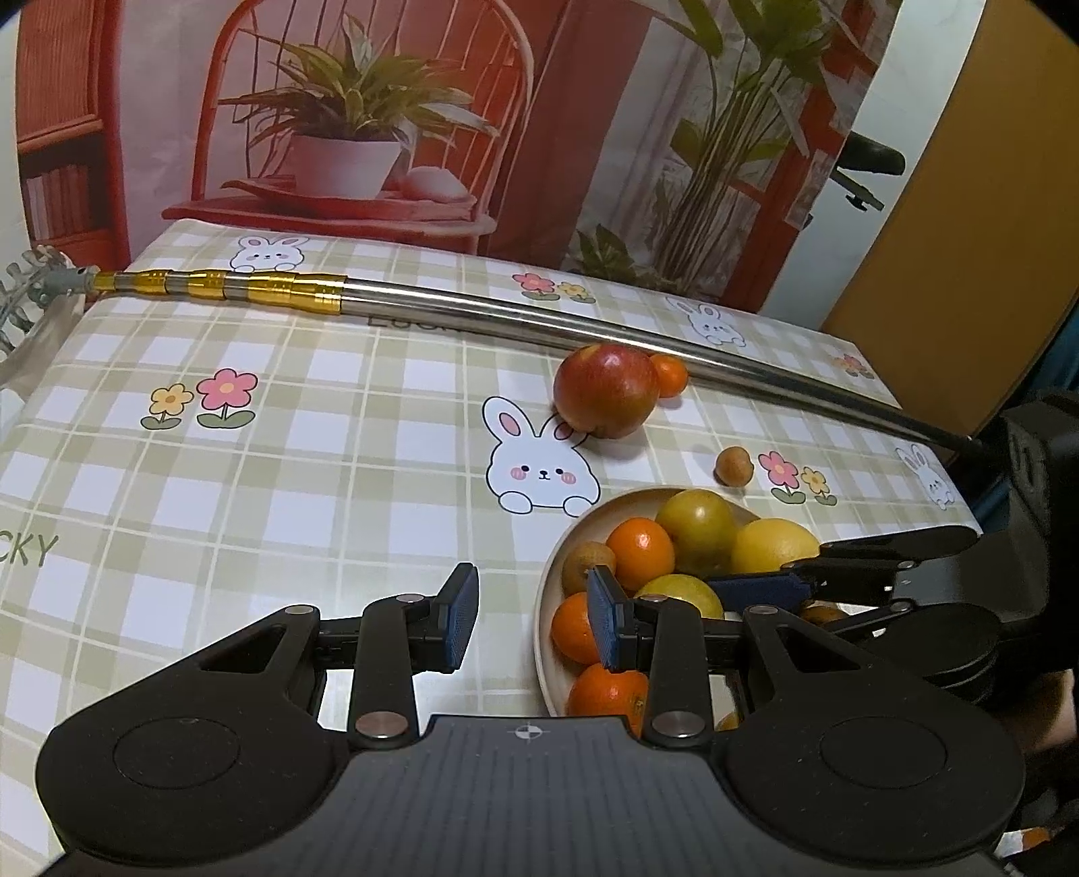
Relative to the camera, what is the 3D location of the red apple? Give three values in millimeters along the axes x forward, y right, z up. [305, 47, 43]
